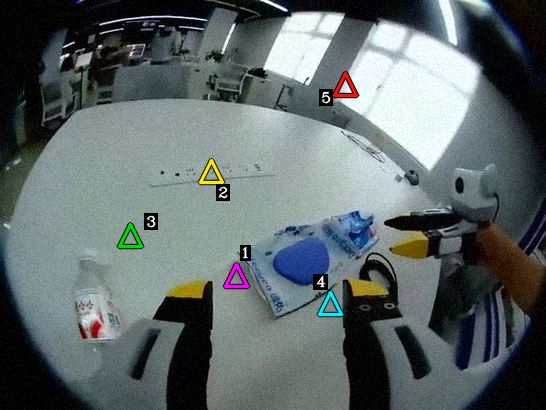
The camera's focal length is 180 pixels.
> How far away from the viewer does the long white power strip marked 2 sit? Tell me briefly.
Estimated at 14.4 inches.
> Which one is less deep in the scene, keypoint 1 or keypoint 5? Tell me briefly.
Going with keypoint 1.
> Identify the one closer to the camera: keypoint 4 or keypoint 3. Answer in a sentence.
That would be keypoint 3.
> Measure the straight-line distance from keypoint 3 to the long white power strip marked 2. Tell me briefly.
Best guess: 8.6 inches.
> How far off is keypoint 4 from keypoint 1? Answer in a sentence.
That's roughly 6.1 inches.
